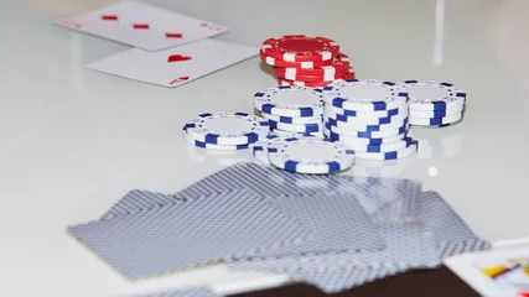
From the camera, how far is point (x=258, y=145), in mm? Estimated at 872 millimetres.
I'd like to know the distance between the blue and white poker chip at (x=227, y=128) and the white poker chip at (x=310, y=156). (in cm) 5.6 centimetres
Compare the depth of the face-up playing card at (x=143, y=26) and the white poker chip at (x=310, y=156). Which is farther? The farther one is the face-up playing card.
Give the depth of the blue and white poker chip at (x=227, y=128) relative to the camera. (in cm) Depth: 89.2 centimetres.
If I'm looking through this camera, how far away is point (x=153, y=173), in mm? Looks like 865 millimetres.
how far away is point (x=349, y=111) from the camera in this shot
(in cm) 85.9 centimetres, roughly.
